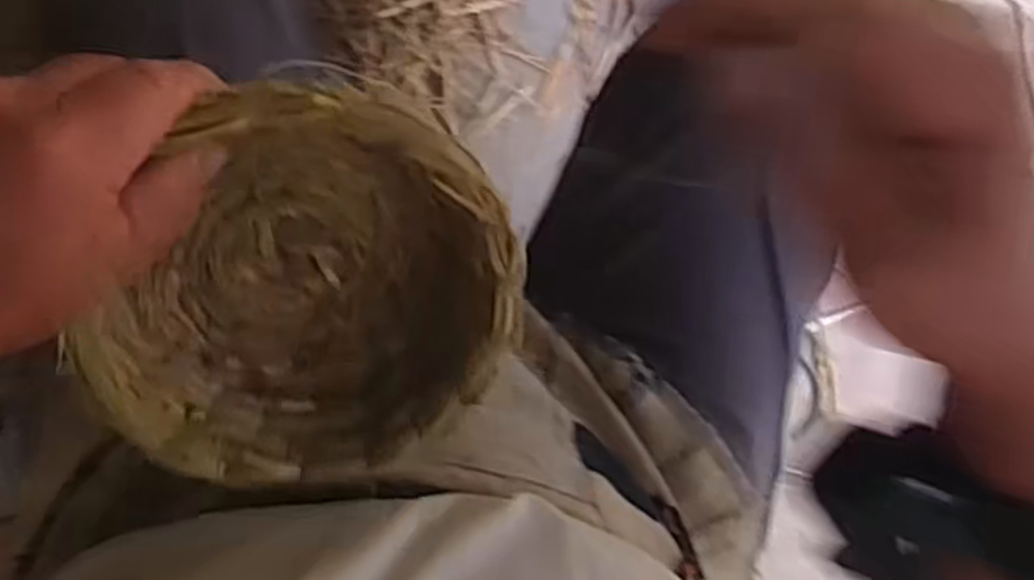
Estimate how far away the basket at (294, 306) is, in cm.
36.9
